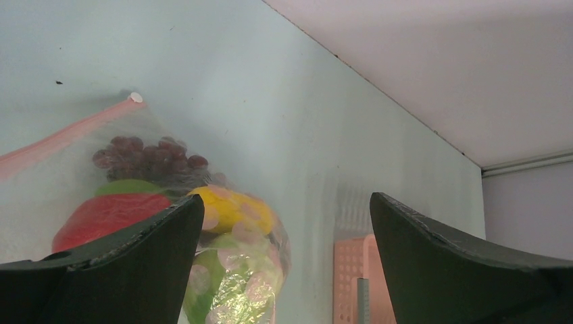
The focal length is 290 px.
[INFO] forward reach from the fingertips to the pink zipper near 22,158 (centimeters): 11.8
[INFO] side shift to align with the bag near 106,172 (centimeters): left: 18.3
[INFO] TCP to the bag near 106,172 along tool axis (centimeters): 9.9
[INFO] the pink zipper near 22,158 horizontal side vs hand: left
